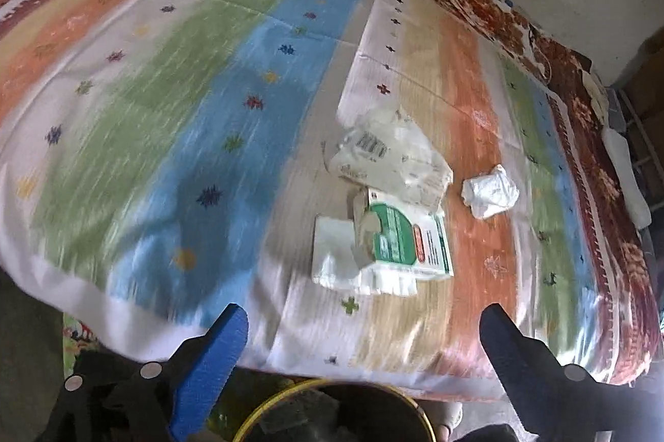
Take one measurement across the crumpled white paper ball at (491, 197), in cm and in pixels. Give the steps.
True size ≈ 5.9 cm
Endpoints: (481, 174), (498, 213)
Apparent size = sqrt((498 - 481)^2 + (213 - 174)^2) = 43 px
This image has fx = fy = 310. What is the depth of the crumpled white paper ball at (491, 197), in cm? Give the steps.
Depth = focal length * true size / apparent size = 310 * 5.9 / 43 = 42.5 cm
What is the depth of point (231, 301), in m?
0.222
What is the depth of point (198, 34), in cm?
29.6
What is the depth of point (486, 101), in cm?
54.1
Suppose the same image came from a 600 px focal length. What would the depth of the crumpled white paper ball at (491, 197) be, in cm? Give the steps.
Depth = focal length * true size / apparent size = 600 * 5.9 / 43 = 82.3 cm
